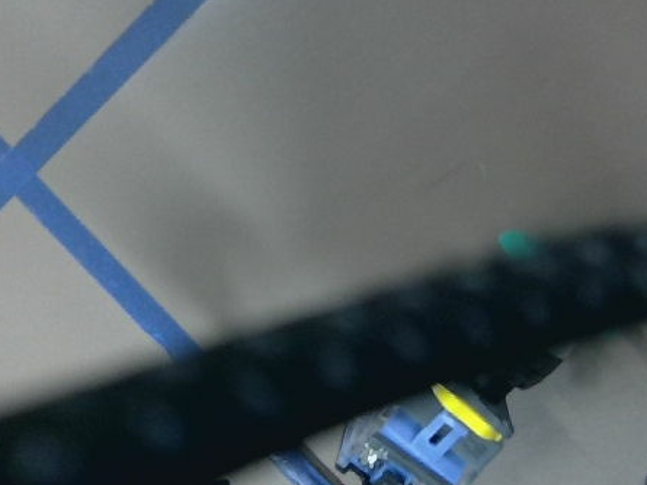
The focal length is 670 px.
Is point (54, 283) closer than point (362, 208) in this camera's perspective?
No

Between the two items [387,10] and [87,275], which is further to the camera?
[87,275]

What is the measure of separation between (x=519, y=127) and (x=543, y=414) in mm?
88

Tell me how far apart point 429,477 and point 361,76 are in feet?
0.365

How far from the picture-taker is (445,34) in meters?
0.185

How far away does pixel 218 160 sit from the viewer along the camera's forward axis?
203 mm

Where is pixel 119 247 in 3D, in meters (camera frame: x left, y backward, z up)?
(0.062, -0.214, -0.002)

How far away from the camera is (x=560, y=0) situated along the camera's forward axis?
17.9 cm

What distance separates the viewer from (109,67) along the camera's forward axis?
0.202 meters

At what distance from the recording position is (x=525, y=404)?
0.203m

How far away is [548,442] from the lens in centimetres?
20.5

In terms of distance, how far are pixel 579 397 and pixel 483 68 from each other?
0.103 m

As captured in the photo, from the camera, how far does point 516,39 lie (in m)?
0.182

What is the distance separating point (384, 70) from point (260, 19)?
38mm

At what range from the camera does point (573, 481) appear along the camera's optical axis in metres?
0.206

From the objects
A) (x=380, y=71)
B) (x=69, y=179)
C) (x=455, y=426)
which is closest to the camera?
(x=455, y=426)

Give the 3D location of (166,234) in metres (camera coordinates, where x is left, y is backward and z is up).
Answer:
(0.048, -0.210, 0.002)

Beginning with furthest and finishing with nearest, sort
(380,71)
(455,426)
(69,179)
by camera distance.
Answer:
(69,179) → (380,71) → (455,426)

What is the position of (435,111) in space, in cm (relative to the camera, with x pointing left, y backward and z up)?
(-3.2, -19.0, 3.7)

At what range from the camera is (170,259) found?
0.212m

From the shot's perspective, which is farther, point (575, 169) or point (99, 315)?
point (99, 315)

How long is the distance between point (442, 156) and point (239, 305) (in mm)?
77
